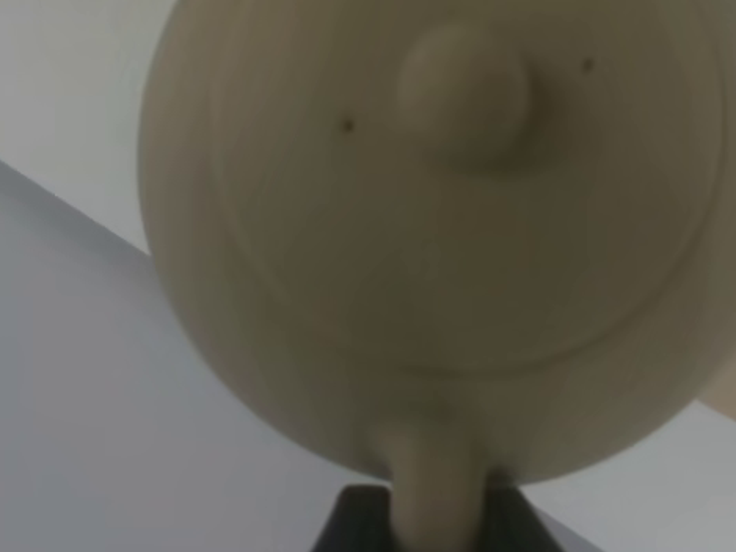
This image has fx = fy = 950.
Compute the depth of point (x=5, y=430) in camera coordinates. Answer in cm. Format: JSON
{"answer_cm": 39.3}
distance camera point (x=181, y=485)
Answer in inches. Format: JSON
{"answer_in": 15.9}
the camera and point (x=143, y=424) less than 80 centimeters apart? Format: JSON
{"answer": true}
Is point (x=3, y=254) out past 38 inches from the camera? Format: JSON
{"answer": false}
